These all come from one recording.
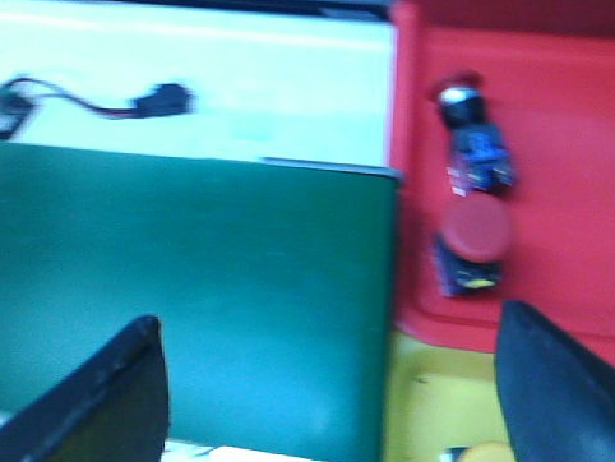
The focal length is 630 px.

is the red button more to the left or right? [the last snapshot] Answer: Right
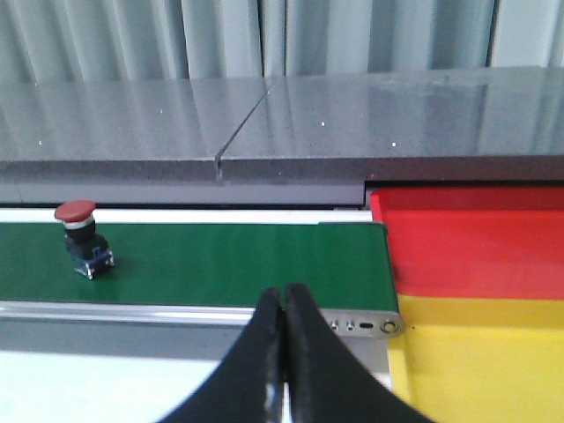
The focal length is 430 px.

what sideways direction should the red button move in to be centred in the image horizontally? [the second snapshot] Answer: Right
